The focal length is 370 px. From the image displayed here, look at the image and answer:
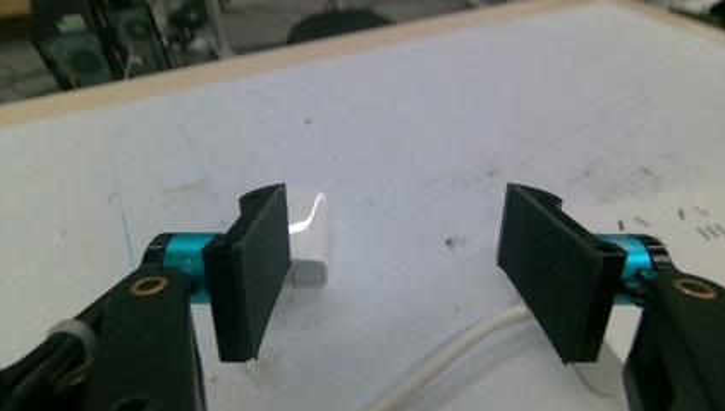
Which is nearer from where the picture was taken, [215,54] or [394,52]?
[394,52]

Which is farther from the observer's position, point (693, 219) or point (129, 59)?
point (129, 59)

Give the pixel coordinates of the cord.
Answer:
(454, 356)

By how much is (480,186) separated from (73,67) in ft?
4.576

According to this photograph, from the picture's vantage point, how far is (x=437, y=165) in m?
0.279

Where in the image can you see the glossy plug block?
(310,234)

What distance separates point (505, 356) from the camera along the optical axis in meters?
0.185

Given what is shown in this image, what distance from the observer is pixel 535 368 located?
0.181 m

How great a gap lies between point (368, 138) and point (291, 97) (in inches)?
3.49

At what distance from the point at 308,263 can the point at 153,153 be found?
0.168 meters

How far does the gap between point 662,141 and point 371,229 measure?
0.268m

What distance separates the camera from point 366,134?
0.987 ft

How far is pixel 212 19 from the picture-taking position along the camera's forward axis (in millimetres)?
1572

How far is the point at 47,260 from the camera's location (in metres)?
0.211

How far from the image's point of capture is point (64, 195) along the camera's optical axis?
0.244 metres

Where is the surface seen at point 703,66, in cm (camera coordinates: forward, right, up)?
(41.2, 37.9, 15.5)

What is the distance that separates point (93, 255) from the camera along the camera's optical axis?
0.214m

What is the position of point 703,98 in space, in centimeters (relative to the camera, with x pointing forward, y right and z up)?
(36.4, 33.5, 10.5)

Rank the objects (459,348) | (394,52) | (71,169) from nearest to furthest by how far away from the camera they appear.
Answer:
(459,348)
(71,169)
(394,52)
